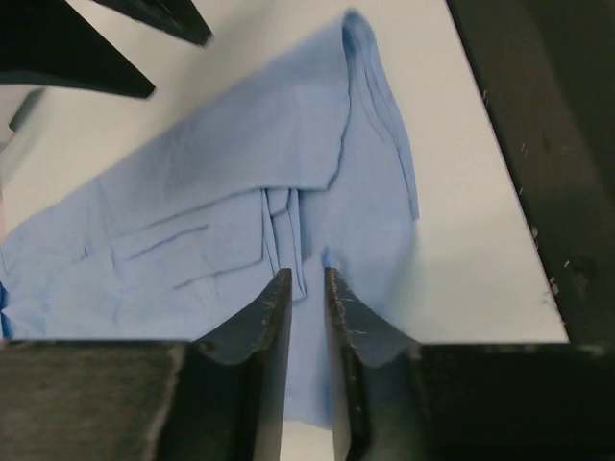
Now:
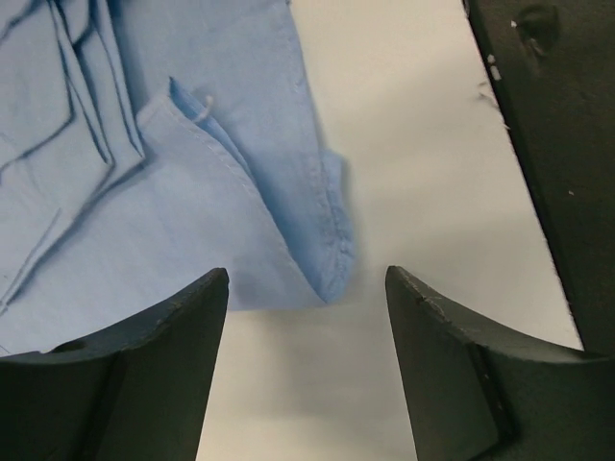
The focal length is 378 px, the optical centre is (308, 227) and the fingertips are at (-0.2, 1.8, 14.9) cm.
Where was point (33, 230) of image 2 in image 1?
[205, 323]
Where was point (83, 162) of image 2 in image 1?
[259, 289]
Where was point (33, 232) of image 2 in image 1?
[204, 324]
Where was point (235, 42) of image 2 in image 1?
[374, 236]
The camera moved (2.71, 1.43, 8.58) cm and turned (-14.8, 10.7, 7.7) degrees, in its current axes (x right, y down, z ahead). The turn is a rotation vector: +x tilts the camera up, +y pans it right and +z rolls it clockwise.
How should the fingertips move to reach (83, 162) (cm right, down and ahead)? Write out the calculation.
Match in image 1: (259, 289)
Lens distortion: small
Without the rotation = (259, 289) rotated by (14.8, -10.7, -7.7) degrees = (188, 202)
Shift in x = 188 - 83 = 105 px
Pixels from centre = 188 - 308 = -120 px
Depth = (focal length * move right - pixels from centre * move ahead) / shift = (378 * 2.71 - (-120) * 8.58) / 105 = (1024.38 - (-1029.6)) / 105 = 2053.98 / 105 = 19.6 cm
Right of the camera ~ -11.9 cm
Down from the camera ~ -3.4 cm
Offset = (right, down, depth) - fingertips = (-11.9, -3.4, 19.6) - (-0.2, 1.8, 14.9) = (-11.7, -5.2, 4.7) cm
Between the fingers? no
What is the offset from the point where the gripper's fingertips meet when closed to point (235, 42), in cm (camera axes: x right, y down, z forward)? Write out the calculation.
Match in image 1: (374, 236)
Lens distortion: small
Without the rotation = (374, 236) rotated by (14.8, -10.7, -7.7) degrees = (297, 133)
Shift in y = 133 - 42 = 91 px
Pixels from centre = 133 - 227 = -94 px
Depth = (focal length * move down - pixels from centre * move ahead) / shift = (378 * 1.43 - (-94) * 8.58) / 91 = (540.54 - (-806.52)) / 91 = 1347.06 / 91 = 14.8 cm
Right of the camera = (x - centre x) * depth / focal length = (235 - 308) * 14.8 / 378 = -2.9 cm
Down from the camera = (y - centre y) * depth / focal length = (42 - 227) * 14.8 / 378 = -7.2 cm
Offset = (right, down, depth) - fingertips = (-2.9, -7.2, 14.8) - (-0.2, 1.8, 14.9) = (-2.7, -9.0, -0.1) cm
Between the fingers? no
